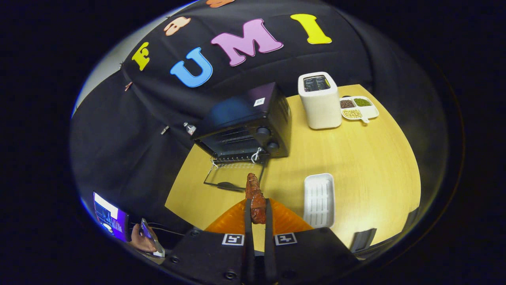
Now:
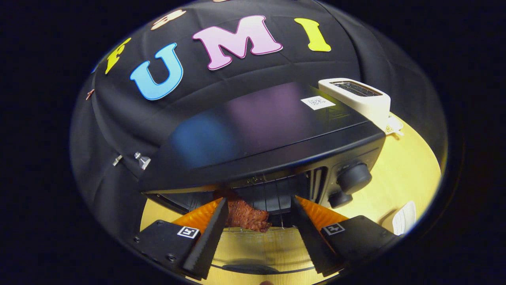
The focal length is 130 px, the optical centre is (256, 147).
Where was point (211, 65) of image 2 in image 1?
[231, 63]
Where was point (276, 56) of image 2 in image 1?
[280, 52]
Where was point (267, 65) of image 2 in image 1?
[273, 60]
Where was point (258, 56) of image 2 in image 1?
[265, 54]
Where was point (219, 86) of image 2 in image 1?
[241, 77]
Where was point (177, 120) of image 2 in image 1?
[214, 99]
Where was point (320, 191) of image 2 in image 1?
[254, 138]
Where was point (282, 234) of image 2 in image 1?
[254, 165]
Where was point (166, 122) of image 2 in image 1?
[205, 101]
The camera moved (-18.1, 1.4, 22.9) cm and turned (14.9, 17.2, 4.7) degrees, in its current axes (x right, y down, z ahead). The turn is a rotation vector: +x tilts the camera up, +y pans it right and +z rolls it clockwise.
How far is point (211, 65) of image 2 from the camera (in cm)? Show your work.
In image 1: (231, 63)
Lens distortion: too large to triangulate
Estimated depth: about 43.0 cm
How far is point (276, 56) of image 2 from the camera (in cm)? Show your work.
In image 1: (280, 52)
Lens distortion: too large to triangulate
Estimated depth: about 42.9 cm
